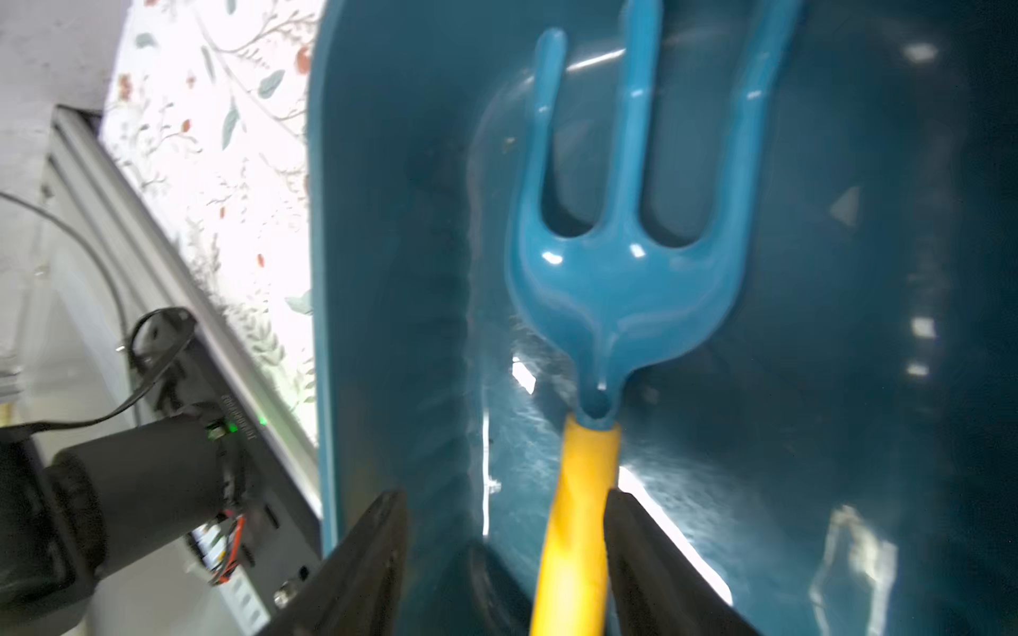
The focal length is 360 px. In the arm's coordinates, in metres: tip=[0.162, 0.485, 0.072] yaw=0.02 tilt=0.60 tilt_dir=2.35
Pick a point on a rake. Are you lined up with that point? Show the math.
Rake: pixel (623, 276)
Going straight down, the gripper lands at: (559, 446)
Error right in the picture ≈ 0.024 m
Error up in the picture ≈ 0.060 m
Picture right, in the arm's axes = (cos(yaw), sin(yaw)) = (cos(0.02), sin(0.02)) = (1.000, 0.020)
Picture up, in the arm's axes = (-sin(yaw), cos(yaw)) = (-0.020, 1.000)
Move = error right × picture right + error up × picture up = 0.024 × (1.000, 0.020) + 0.060 × (-0.020, 1.000) = (0.023, 0.060) m
Goal = tip + move = (0.162, 0.485) + (0.023, 0.060) = (0.185, 0.545) m
Length of the move = √(0.023² + 0.060²) = 0.064 m
Lined up (within 0.02 m)? 0.064 ≥ 0.02, so no
